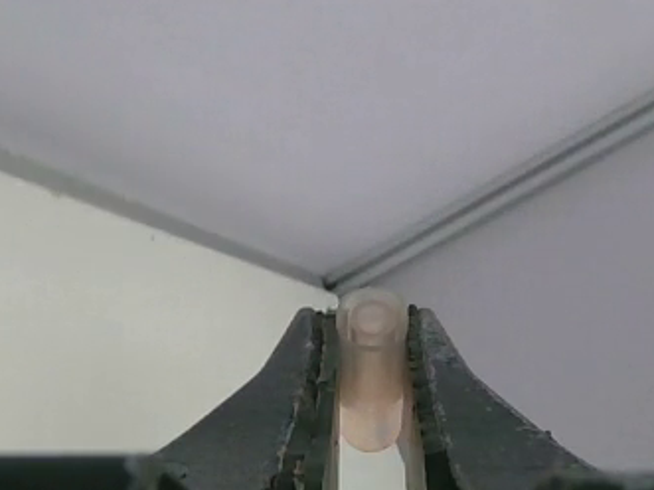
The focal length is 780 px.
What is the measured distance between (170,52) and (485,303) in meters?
0.463

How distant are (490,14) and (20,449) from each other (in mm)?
422

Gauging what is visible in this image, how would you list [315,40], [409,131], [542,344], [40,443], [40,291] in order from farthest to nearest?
[542,344] → [409,131] → [315,40] → [40,291] → [40,443]

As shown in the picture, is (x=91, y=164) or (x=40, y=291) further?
(x=91, y=164)

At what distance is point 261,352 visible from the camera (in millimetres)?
636

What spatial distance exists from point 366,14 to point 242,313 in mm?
263

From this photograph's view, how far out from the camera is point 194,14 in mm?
463

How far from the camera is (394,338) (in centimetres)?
12.8

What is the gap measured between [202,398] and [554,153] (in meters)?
0.463

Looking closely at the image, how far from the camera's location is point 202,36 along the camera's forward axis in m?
0.480

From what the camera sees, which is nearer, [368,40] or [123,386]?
[123,386]

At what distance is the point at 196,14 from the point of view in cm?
46.4

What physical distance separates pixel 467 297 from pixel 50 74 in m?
0.506

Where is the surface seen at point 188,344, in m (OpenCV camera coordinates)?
(-0.096, 0.070, 0.553)

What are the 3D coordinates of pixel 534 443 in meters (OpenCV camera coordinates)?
(0.022, 0.021, 0.082)

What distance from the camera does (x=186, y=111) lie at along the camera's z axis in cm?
53.7

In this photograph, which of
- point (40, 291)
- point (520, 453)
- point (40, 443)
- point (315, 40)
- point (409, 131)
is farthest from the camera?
point (409, 131)

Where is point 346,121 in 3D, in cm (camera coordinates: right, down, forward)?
(1.7, -9.9, 62.2)

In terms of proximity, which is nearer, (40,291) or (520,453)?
(520,453)

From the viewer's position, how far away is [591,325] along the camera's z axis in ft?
2.494

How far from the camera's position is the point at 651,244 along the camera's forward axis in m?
0.752

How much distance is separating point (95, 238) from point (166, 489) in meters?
0.503

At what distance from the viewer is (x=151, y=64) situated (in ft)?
1.590
